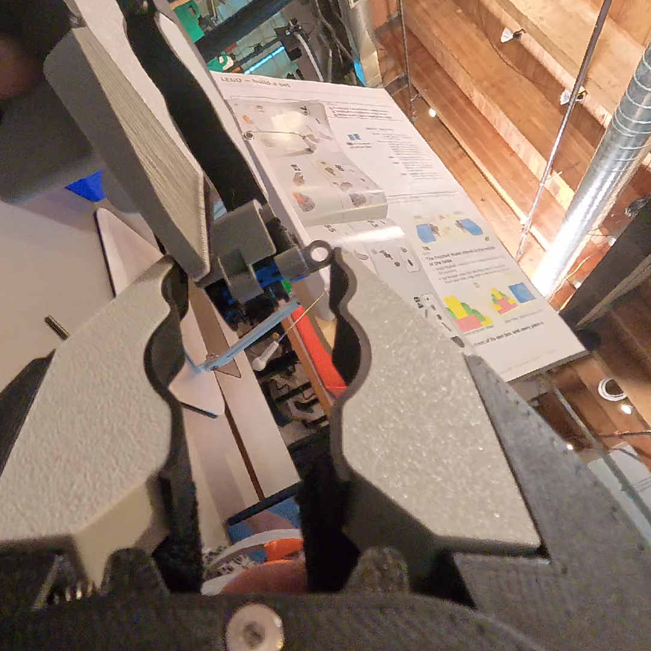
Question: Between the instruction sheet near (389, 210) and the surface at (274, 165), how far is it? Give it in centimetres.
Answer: approx. 13.8 centimetres

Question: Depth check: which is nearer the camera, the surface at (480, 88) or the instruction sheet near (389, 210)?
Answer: the instruction sheet near (389, 210)

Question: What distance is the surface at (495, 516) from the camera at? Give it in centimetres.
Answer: approx. 7.0 centimetres

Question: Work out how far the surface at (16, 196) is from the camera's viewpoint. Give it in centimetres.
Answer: approx. 12.8 centimetres

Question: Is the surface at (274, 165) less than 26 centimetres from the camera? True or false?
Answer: false

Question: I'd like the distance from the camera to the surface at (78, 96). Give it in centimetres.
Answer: approx. 10.7 centimetres

